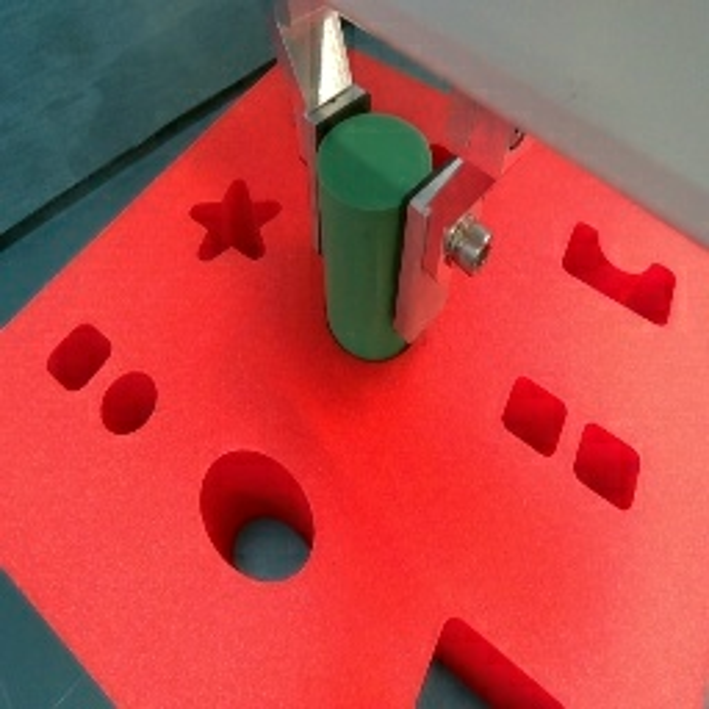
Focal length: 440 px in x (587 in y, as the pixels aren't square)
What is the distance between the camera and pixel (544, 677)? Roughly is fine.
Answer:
4 inches from the camera.
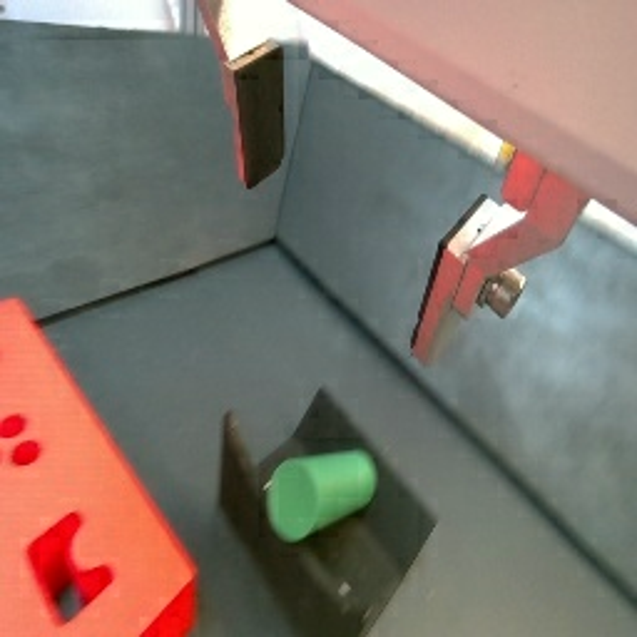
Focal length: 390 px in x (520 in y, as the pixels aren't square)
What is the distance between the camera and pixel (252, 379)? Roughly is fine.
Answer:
15 inches from the camera.
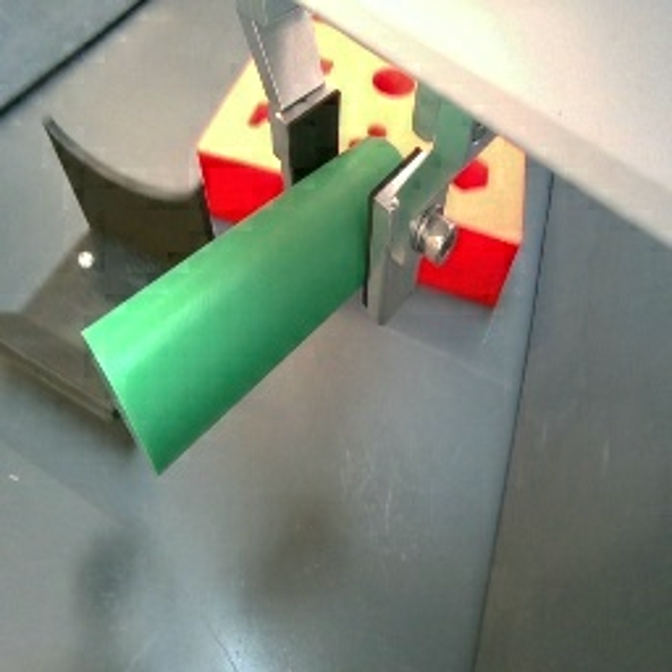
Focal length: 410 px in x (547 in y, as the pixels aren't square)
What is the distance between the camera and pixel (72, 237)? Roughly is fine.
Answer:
13 inches from the camera.
